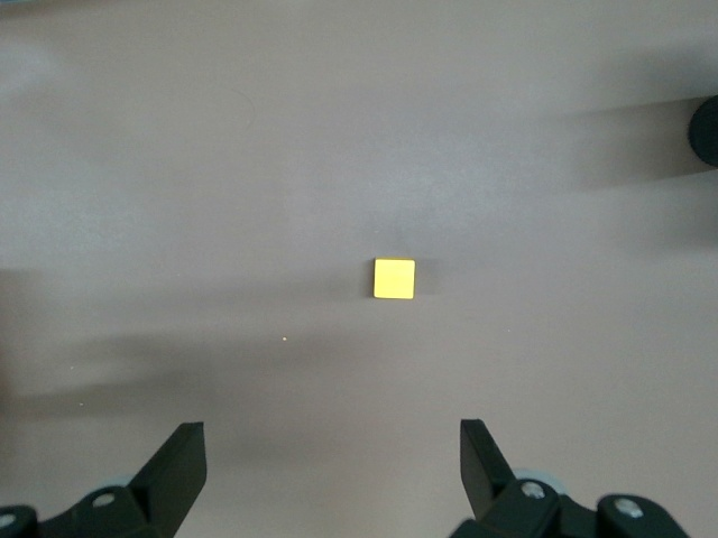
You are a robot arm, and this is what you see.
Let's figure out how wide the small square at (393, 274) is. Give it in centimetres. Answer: It's about 4.9cm across.
